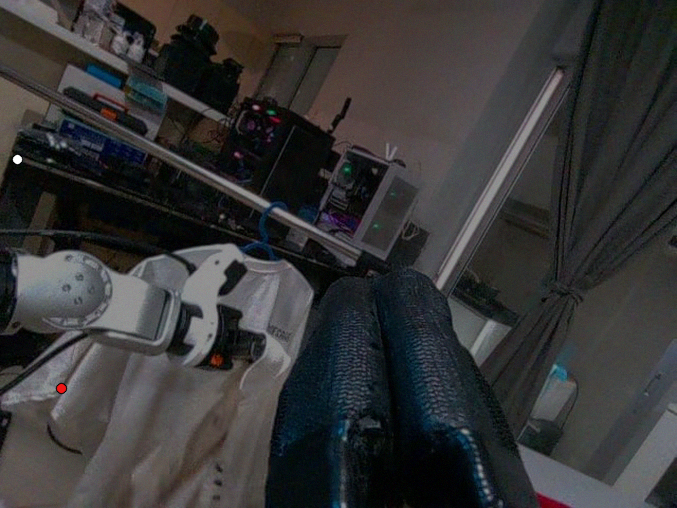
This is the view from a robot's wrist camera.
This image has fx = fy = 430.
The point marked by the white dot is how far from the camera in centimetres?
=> 107.4
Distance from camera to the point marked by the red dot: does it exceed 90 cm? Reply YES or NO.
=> NO.
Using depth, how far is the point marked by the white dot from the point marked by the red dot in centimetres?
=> 79.3
